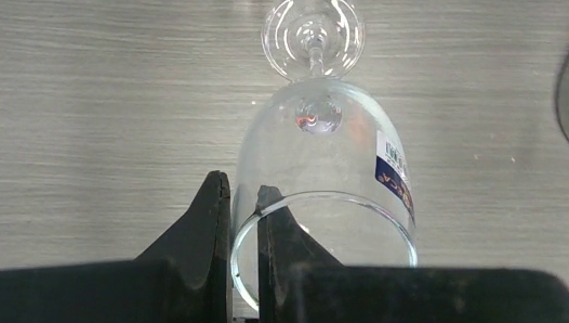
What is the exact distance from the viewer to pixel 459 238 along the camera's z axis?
455mm

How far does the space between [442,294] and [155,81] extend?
0.379 meters

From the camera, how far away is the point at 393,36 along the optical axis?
1.270 feet

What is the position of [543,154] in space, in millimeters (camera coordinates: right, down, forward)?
(233, -7, 432)

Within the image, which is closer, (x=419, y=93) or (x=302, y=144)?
(x=302, y=144)

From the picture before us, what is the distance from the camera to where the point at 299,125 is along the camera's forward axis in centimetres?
14.4

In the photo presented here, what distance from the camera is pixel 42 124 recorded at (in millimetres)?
392

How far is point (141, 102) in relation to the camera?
0.391 metres

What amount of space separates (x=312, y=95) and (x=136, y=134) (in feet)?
0.921

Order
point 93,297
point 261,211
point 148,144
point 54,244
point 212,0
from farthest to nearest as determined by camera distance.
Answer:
point 54,244 → point 148,144 → point 212,0 → point 261,211 → point 93,297

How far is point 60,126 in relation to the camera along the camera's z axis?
39.4 centimetres

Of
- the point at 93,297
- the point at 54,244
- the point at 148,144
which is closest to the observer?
the point at 93,297

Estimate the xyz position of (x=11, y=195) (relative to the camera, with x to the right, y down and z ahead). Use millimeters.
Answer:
(-248, 31, 412)

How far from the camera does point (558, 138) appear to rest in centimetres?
42.7

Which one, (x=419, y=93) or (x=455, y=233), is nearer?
(x=419, y=93)

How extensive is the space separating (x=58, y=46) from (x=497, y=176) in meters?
0.400

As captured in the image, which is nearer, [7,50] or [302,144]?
[302,144]

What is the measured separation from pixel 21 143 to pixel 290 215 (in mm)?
368

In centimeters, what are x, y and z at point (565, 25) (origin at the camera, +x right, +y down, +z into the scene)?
(23.4, -11.4, 39.3)

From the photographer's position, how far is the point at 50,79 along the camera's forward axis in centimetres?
38.0

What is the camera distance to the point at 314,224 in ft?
0.395

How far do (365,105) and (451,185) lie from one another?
0.308 meters

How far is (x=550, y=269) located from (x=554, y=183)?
9.1 centimetres
